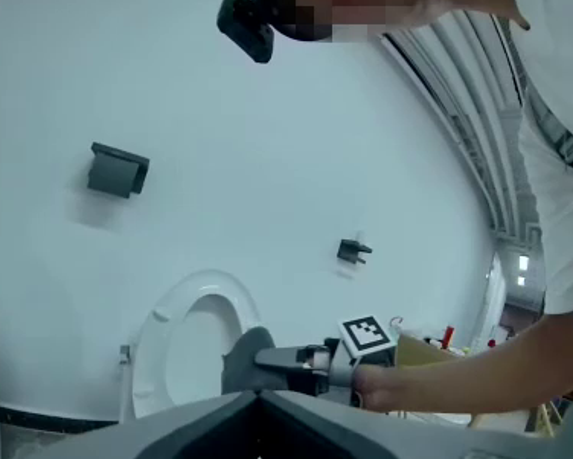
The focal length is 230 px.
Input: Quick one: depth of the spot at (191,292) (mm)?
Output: 512 millimeters or so.
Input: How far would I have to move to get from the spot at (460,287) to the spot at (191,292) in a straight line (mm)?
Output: About 3249 millimeters, straight-line.
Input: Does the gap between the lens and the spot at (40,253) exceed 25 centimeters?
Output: Yes.
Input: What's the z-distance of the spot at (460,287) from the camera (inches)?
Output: It's roughly 101.3 inches from the lens.
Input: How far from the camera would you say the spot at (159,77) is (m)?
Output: The depth is 0.705 meters.
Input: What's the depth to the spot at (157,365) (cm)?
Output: The camera is 42.1 centimeters from the spot at (157,365).
